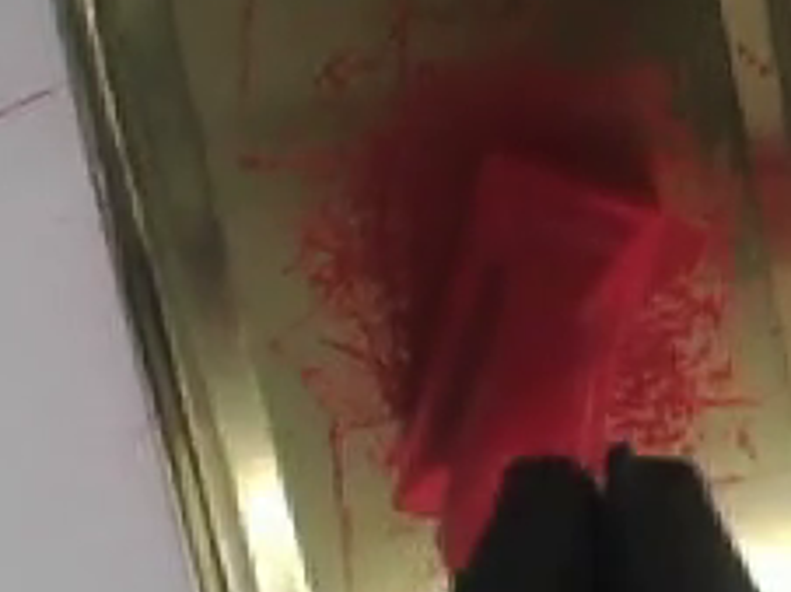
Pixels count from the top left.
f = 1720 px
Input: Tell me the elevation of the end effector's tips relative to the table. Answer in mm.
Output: 92
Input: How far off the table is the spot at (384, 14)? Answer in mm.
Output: 0
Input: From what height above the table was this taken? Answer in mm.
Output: 205
